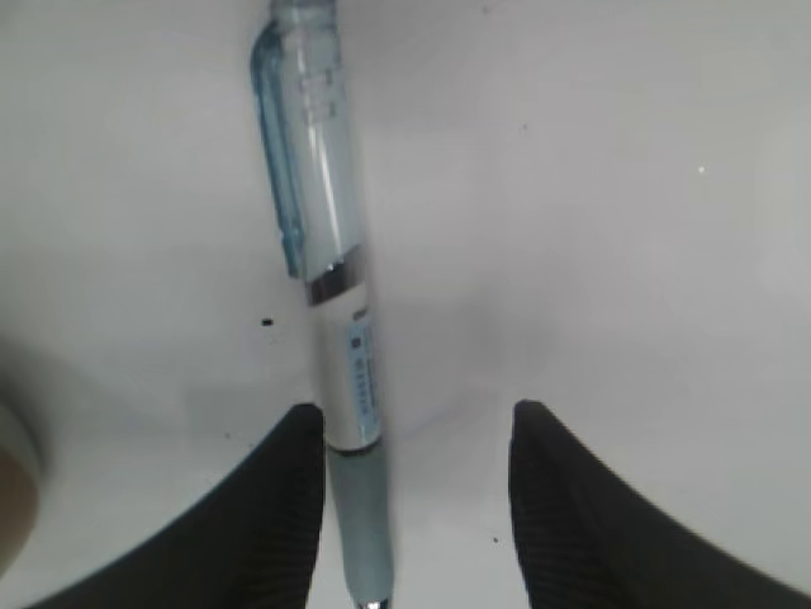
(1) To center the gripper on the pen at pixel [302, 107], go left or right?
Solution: left
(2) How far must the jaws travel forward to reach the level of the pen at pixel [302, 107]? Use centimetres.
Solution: around 0.7 cm
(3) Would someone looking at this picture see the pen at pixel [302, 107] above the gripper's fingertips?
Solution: yes
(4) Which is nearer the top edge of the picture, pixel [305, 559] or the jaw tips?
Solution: the jaw tips
